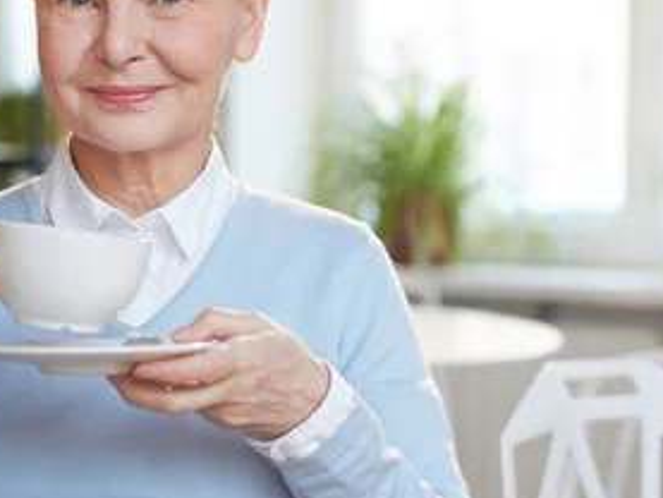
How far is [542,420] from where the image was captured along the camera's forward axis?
2256 mm

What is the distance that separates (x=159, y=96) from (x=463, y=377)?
2.09 meters

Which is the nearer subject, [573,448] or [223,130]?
[573,448]

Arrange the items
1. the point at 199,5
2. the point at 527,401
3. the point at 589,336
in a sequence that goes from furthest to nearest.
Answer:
the point at 589,336
the point at 527,401
the point at 199,5

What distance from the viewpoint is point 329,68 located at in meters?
4.43

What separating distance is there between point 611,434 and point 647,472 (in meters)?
1.20

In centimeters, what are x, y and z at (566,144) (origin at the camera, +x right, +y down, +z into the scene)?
(53, -23, 424)

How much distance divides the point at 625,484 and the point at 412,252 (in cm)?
70

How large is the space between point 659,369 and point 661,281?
1.51m

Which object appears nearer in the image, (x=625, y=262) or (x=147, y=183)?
(x=147, y=183)

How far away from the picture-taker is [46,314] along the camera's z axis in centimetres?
126

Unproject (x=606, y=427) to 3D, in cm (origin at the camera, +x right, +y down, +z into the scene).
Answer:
(53, 34, 363)

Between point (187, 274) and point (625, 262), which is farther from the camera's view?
point (625, 262)

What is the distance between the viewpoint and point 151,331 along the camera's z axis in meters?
1.53

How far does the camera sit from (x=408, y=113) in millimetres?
4016

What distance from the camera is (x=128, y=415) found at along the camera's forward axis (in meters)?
1.53

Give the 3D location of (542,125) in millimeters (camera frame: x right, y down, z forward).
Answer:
(479, -280, 4269)

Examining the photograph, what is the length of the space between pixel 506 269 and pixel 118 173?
8.48ft

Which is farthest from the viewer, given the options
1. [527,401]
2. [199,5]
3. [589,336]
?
[589,336]

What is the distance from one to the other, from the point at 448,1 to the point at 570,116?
414mm

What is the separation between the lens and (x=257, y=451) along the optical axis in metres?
1.48

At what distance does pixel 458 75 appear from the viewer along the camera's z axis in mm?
4264

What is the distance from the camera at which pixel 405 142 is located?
158 inches
